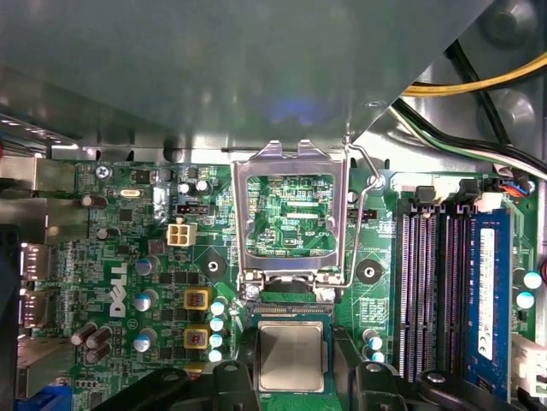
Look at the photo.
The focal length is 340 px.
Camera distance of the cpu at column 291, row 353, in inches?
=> 6.1 inches
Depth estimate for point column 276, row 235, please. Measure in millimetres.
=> 164 millimetres
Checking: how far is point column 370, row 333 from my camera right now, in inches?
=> 6.3 inches
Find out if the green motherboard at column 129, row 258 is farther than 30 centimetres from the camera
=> no
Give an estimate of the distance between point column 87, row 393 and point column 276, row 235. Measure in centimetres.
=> 12.0 centimetres
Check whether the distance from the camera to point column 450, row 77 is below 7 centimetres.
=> no
